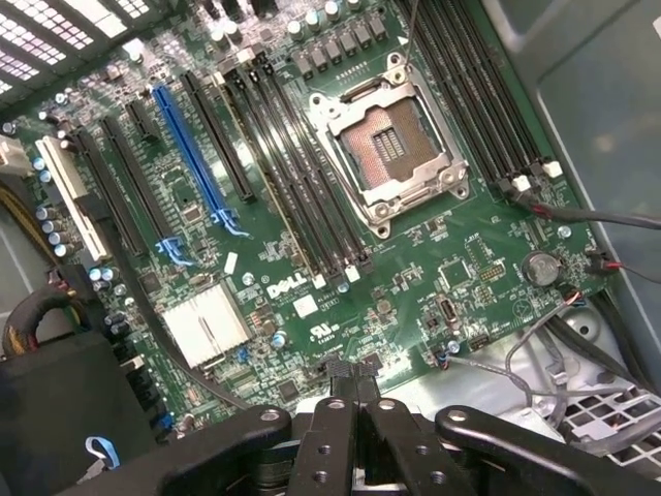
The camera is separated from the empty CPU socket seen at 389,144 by 260 mm.
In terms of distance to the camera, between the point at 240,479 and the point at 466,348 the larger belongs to the point at 466,348.
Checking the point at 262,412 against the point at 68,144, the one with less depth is the point at 262,412.
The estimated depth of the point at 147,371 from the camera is 276 mm.
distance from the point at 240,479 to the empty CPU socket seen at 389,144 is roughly 215 mm
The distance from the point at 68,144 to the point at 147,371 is 159 mm.
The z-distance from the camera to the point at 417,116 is 257 mm.
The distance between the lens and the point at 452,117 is 258 mm.
